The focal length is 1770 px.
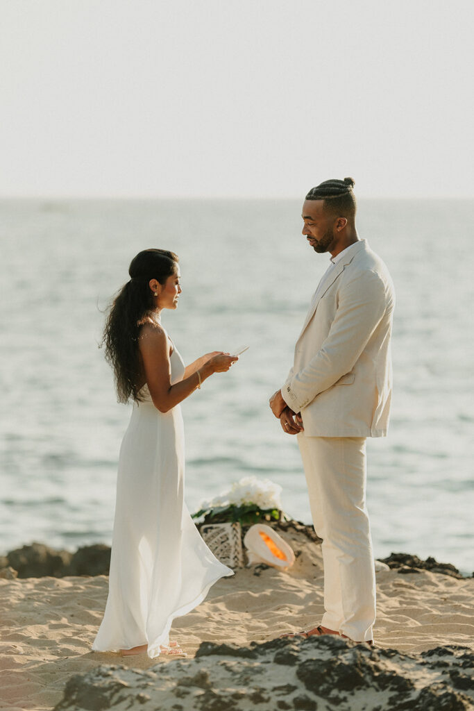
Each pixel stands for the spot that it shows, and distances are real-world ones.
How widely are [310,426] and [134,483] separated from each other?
1021mm

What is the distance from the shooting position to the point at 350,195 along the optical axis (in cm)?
893

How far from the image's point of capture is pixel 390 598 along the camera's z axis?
11.7 metres

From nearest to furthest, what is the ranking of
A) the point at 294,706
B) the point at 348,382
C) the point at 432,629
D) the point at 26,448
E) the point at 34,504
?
the point at 294,706
the point at 348,382
the point at 432,629
the point at 34,504
the point at 26,448

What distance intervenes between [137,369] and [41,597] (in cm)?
337

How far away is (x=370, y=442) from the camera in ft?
97.0

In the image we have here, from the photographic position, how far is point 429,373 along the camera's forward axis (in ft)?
144

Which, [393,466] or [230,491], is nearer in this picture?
[230,491]

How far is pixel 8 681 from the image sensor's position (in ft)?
28.1

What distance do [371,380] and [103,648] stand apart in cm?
205

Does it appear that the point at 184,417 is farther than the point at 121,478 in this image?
Yes

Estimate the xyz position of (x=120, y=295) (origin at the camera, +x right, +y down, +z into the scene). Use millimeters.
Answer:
(-611, -314, 9265)

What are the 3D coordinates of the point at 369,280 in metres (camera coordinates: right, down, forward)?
(0.65, -0.37, 8.65)

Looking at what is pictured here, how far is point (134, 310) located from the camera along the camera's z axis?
918cm

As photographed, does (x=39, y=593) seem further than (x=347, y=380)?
Yes

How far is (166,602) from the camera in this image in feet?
30.8

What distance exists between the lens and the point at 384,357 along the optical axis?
29.6 feet

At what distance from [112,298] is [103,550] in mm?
6118

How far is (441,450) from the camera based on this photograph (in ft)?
92.6

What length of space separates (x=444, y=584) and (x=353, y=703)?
6331 millimetres

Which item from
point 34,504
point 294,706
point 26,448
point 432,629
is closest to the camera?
point 294,706

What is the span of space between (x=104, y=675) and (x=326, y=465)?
251cm

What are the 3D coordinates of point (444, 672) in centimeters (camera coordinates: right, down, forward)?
(79, 121, 675)
